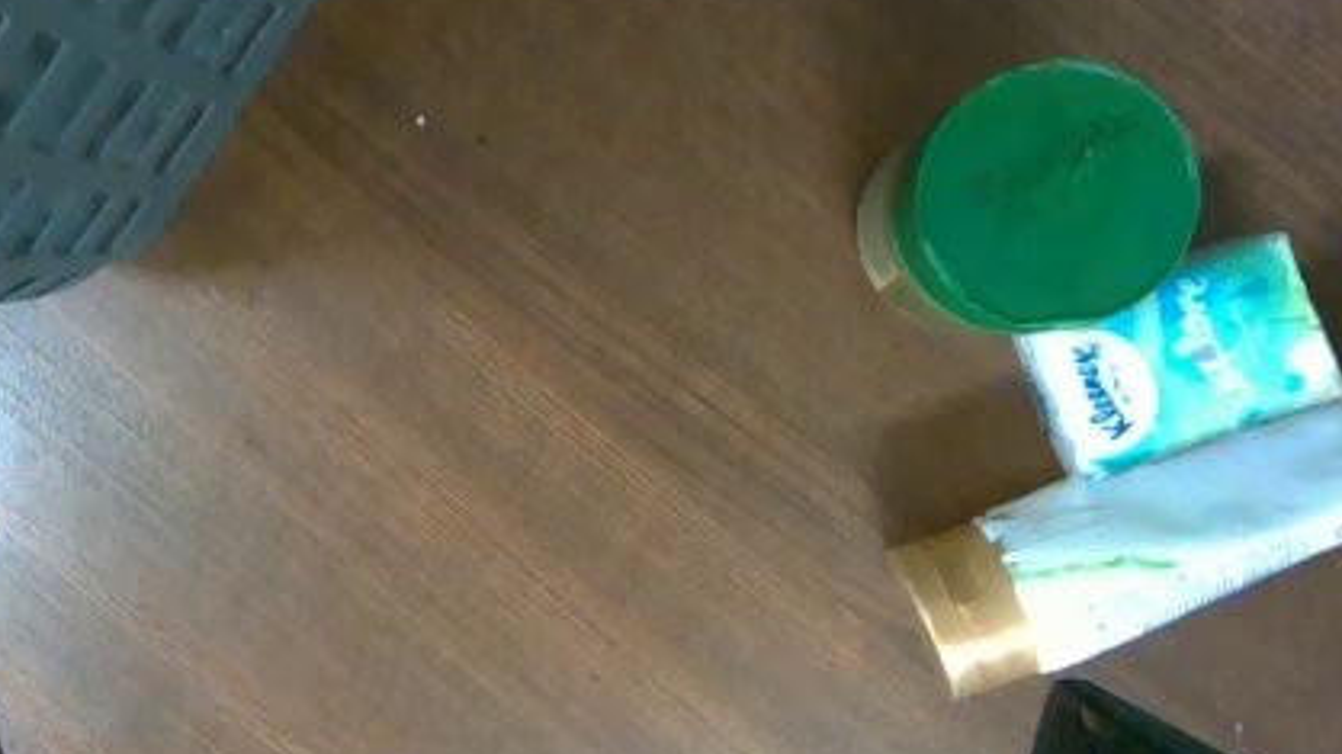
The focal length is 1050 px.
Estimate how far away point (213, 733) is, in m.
0.379
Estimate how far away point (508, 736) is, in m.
0.363
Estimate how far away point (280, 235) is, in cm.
36.9
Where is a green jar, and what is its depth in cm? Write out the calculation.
Pixel: (1032, 210)
Endpoints: (951, 111), (1114, 310)
Apparent size = √((1114 - 951)² + (310 - 111)²) = 257 px
True size ≈ 6.2 cm
Depth = focal length × true size / apparent size = 1050 × 6.2 / 257 = 25.3 cm
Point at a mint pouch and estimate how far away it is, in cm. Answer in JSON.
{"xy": [1199, 364], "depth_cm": 29.7}
